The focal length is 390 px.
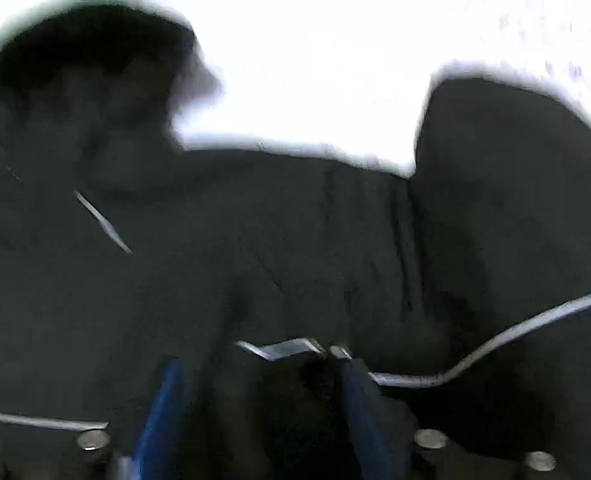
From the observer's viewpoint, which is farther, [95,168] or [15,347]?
[95,168]

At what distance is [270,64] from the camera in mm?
324

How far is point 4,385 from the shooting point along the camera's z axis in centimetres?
14.1

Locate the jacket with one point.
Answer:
[137, 277]

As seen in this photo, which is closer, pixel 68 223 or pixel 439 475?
pixel 439 475

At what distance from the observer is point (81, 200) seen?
217 mm

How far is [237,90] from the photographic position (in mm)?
303

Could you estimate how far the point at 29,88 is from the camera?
0.943 feet

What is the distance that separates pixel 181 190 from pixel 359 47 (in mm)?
233

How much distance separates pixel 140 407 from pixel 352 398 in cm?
5.4

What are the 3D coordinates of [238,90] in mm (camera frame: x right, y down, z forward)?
(-45, -126, 302)

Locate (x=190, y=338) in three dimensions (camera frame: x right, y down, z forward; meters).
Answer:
(-0.043, 0.040, 0.149)

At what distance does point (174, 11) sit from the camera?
17.56 inches

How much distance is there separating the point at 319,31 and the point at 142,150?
24.1 cm

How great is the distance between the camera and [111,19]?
0.256 m

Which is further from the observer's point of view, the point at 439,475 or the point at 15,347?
the point at 15,347

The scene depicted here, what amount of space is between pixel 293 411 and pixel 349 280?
0.059 m

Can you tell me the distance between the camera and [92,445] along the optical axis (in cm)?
6.5
